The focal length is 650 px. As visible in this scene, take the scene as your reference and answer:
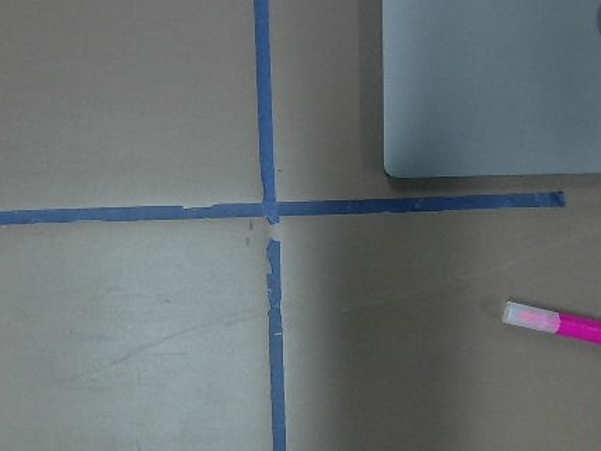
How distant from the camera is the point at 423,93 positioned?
0.448 metres

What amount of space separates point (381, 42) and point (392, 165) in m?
0.085

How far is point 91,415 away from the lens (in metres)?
0.483

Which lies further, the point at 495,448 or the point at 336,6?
the point at 495,448

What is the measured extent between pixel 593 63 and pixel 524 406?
246 millimetres

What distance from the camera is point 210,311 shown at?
47.4cm

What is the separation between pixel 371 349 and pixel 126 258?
0.192 meters

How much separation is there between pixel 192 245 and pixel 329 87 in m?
0.150

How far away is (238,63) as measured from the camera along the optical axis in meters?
0.456

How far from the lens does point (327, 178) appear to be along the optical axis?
0.463 meters

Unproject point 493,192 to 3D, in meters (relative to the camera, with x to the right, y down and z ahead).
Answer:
(0.136, -0.023, 0.462)

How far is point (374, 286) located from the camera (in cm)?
47.0

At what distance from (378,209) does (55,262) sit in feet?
0.788

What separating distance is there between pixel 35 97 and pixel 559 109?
1.200 feet

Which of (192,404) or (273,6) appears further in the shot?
(192,404)

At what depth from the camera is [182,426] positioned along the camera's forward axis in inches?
19.01

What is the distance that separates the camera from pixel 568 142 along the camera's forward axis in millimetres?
449

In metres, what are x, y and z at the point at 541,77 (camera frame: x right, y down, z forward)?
(0.163, -0.100, 0.446)

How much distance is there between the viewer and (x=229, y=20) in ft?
1.486

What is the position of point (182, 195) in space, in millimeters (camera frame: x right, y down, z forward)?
(-85, -22, 466)

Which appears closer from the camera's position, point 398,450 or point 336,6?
point 336,6
